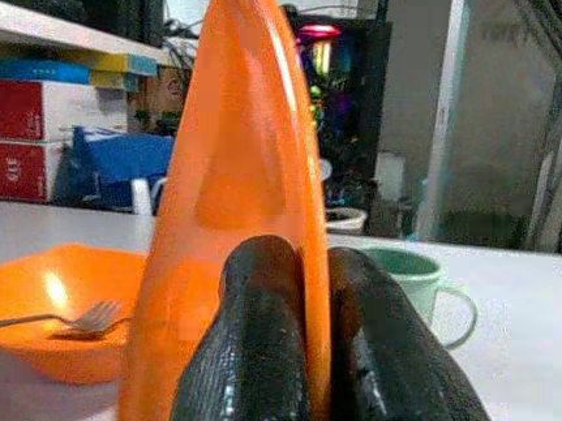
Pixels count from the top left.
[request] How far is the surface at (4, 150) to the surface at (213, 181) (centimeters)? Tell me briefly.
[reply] Somewhere around 86.4 centimetres.
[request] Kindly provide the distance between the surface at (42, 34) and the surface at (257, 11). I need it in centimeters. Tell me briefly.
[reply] ~86.1 centimetres
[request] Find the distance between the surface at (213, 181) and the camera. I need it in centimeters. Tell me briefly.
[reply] The camera is 18.8 centimetres from the surface at (213, 181).
